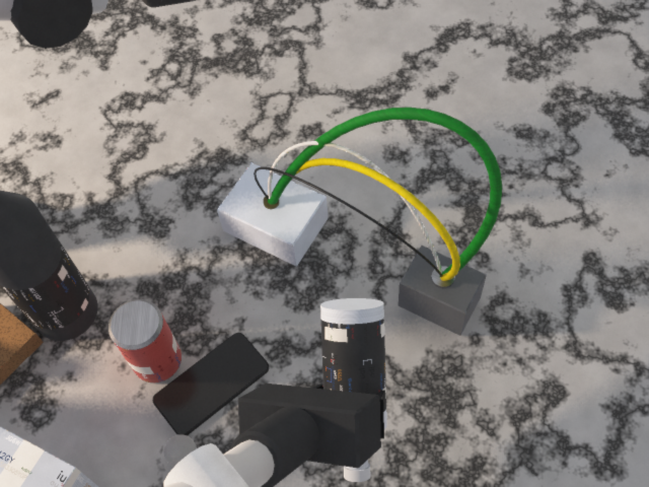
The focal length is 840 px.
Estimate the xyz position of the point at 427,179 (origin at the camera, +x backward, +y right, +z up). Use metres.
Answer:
(-1.230, 0.151, 0.094)

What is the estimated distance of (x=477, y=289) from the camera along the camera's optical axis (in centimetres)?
106.0

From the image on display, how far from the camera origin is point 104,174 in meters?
1.26

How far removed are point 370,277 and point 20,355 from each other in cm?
47.7

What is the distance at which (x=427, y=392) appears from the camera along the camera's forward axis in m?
1.07

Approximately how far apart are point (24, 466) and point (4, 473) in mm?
22

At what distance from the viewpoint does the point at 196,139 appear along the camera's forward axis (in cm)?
128.7

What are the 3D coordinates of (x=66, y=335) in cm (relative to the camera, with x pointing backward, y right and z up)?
(-112.0, -34.4, -12.2)

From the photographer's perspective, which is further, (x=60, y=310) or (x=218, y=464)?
(x=60, y=310)

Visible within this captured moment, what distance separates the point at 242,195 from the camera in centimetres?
116.0

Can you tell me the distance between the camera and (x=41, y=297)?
40.26 inches

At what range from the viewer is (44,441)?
3.494 ft

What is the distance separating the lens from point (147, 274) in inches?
46.30

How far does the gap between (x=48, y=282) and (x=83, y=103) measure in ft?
1.39

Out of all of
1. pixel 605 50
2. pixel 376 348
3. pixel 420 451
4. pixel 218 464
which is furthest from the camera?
pixel 605 50

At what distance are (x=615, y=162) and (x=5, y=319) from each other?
884 mm

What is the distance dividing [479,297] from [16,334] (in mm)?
612

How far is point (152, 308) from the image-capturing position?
1013 millimetres

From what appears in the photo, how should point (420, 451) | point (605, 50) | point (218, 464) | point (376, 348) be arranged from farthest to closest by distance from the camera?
point (605, 50) → point (420, 451) → point (376, 348) → point (218, 464)

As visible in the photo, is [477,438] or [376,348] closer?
[376,348]

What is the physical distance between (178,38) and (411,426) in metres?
0.75

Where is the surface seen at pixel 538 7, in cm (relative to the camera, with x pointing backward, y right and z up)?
(-138.4, 35.4, 38.9)

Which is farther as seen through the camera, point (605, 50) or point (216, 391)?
point (605, 50)
